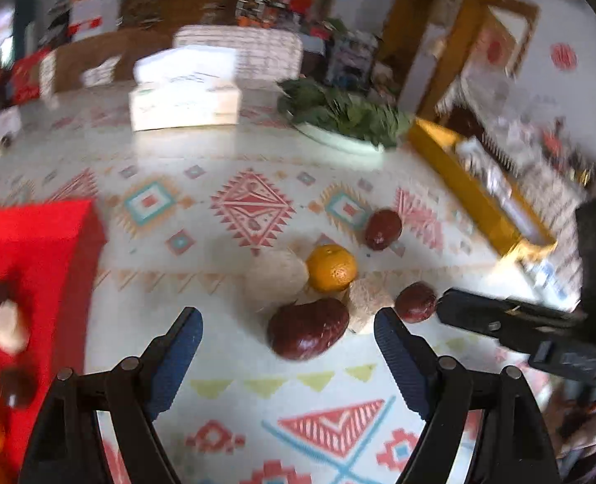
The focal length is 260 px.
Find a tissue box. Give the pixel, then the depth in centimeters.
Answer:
[184,102], 25.0 centimeters

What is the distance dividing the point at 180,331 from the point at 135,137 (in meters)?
0.28

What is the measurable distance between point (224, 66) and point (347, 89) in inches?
138.99

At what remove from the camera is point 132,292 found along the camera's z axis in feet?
0.45

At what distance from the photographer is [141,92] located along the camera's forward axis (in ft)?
0.72

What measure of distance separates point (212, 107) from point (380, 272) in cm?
26.6

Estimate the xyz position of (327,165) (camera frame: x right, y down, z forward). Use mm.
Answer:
(35, -90, 288)

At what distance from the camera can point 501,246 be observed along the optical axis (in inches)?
10.17

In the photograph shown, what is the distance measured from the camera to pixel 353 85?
3.12m

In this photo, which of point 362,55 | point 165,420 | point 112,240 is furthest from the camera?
point 362,55

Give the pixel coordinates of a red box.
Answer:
(21, 277)

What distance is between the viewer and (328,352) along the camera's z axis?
14.7 cm

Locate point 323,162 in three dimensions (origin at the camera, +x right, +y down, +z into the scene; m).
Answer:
(0.031, -0.094, 0.291)

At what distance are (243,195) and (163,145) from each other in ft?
0.42

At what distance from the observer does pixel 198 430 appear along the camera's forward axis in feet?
0.32

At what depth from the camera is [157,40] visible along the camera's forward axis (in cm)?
49.6

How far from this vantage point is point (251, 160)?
260mm

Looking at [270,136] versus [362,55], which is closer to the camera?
[270,136]

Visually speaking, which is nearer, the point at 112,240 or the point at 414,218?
the point at 112,240
